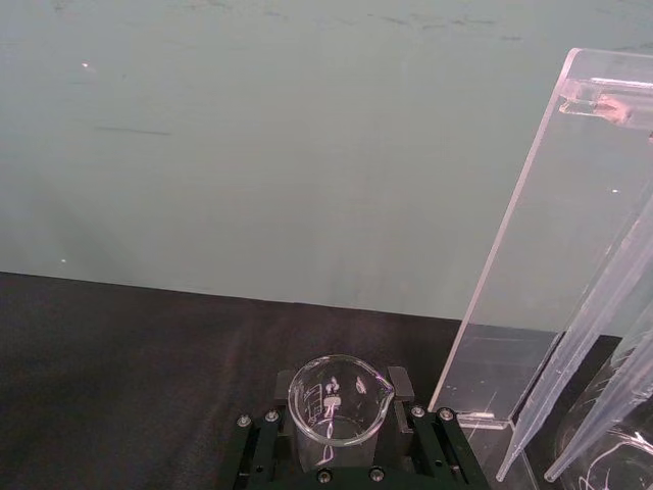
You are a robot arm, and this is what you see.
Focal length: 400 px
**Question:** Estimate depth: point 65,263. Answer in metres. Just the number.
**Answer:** 0.767

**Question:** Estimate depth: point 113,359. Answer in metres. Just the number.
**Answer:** 0.236

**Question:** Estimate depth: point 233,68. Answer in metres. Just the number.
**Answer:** 0.539

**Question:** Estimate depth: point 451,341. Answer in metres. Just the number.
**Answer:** 0.269

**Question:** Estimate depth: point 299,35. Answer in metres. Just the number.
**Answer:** 0.508

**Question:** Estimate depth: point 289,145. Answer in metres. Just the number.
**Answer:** 0.597

